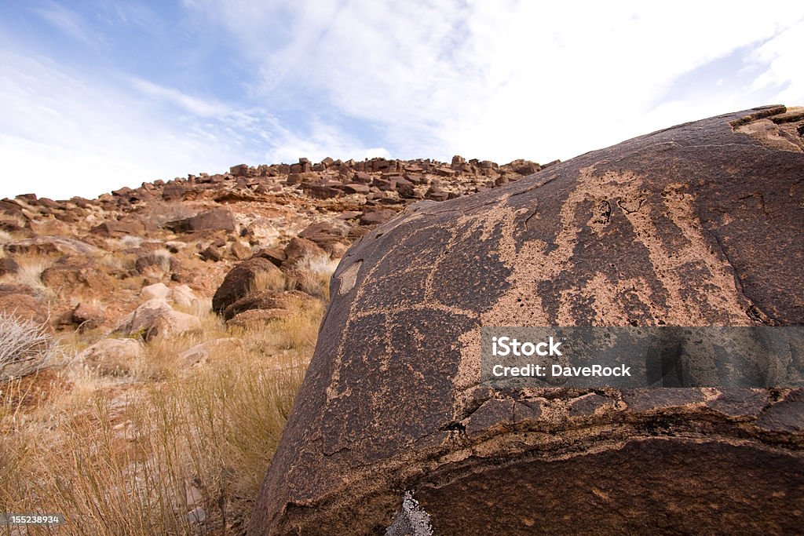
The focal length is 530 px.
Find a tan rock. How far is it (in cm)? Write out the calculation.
Location: (113, 356)
Edges: (78, 359), (144, 354)
Apparent span = sqrt((144 - 78)^2 + (359 - 354)^2) = 66 px
True span: about 50.0 cm
Depth = focal length * true span / apparent span = 530 * 50.0 / 66 = 401.5 cm
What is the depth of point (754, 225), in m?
1.731
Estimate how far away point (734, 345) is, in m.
1.629
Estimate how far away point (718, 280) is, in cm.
168.5
